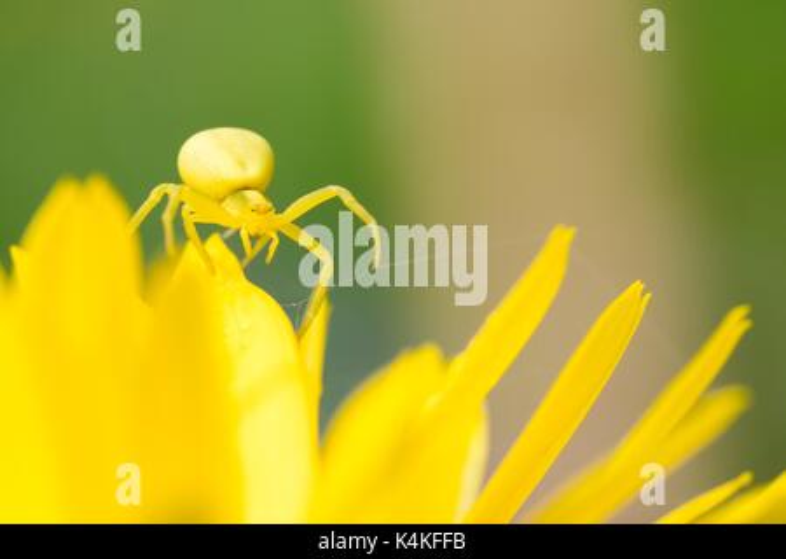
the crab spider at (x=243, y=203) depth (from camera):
113 mm.
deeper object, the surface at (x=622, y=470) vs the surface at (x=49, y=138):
The surface at (x=49, y=138).
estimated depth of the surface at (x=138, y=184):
134 mm.
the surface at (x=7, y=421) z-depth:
80 mm.
